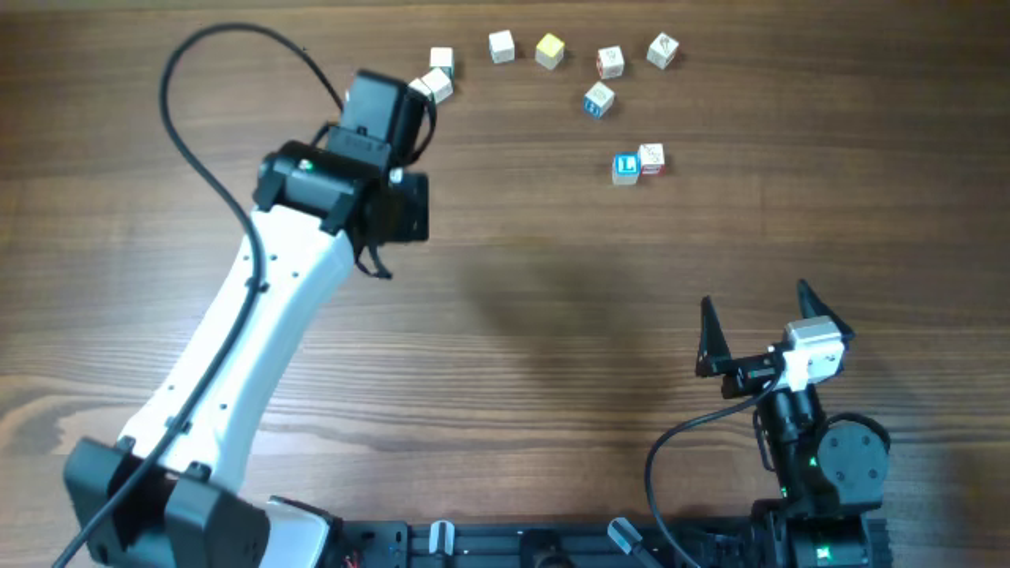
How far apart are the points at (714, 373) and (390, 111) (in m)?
0.397
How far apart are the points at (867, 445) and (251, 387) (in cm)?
47.8
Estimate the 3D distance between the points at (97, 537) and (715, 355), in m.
0.518
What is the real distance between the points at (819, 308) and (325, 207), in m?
0.491
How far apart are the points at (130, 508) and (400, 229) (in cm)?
32.5
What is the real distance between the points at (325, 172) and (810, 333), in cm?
51.7
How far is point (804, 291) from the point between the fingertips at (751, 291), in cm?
5.0
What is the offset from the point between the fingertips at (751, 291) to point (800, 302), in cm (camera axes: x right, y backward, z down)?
5.1, -0.2, 1.1
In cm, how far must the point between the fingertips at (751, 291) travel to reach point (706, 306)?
5.5
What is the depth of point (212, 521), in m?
0.385
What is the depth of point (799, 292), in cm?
74.1
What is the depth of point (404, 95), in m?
0.559
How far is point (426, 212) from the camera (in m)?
0.673
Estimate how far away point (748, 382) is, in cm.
67.5
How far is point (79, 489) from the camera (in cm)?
39.5
